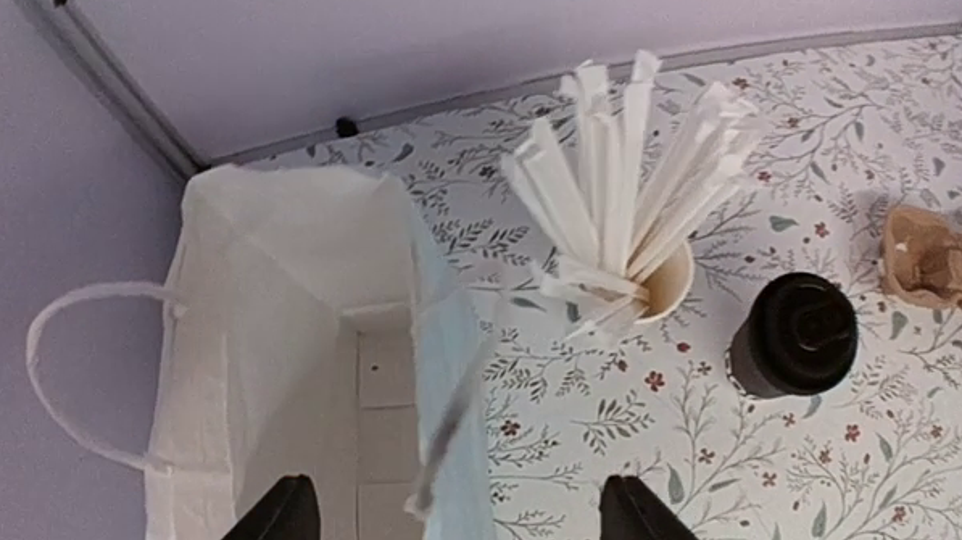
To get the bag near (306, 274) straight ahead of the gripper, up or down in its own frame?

Down

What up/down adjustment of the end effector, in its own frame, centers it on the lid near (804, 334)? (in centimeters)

11.3 centimeters down

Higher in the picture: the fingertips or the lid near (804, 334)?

The lid near (804, 334)

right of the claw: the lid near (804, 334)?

Yes

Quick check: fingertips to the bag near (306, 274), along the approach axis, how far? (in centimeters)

26.1 centimeters

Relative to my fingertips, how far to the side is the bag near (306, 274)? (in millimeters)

107 millimeters to the left

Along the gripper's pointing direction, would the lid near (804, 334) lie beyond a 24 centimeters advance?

No

